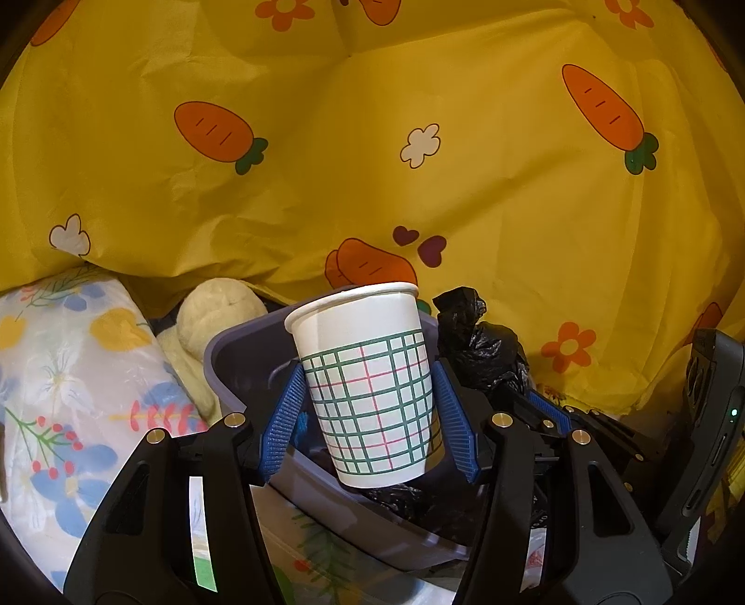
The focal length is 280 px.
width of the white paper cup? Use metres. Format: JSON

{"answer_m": 0.048}

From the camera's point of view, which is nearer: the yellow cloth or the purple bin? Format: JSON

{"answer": "purple bin"}

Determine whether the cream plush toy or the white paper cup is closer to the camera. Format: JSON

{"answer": "white paper cup"}

